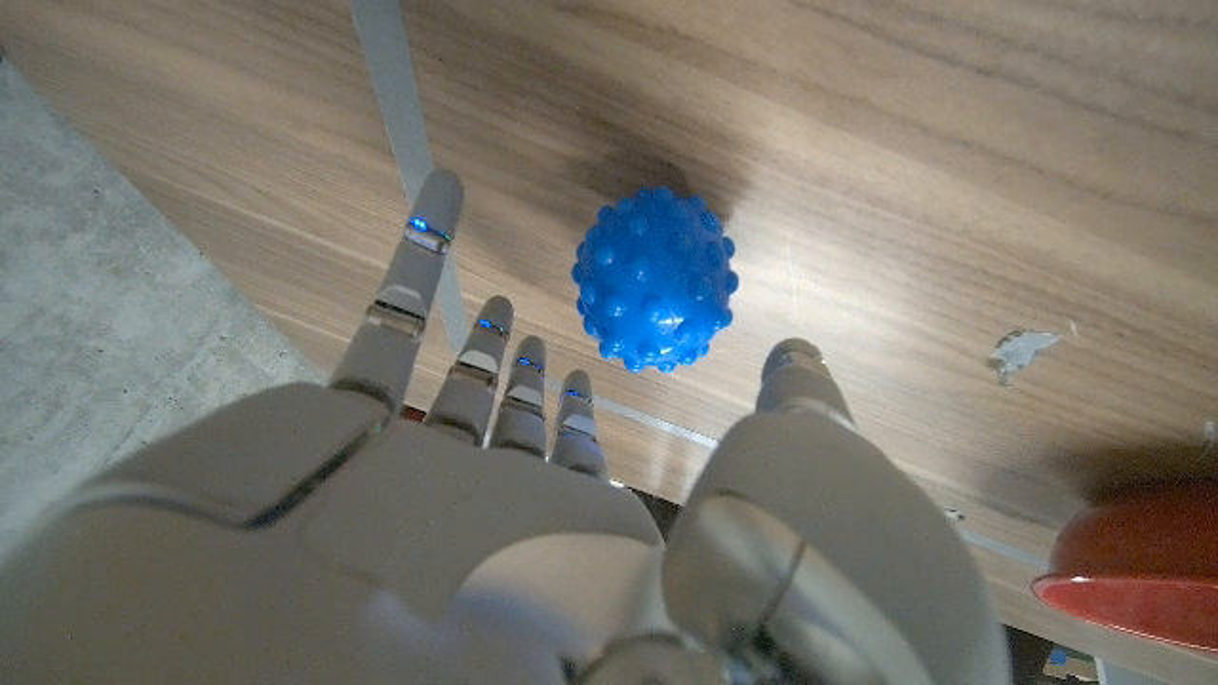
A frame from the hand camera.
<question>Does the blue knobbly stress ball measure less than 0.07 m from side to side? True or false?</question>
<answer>True</answer>
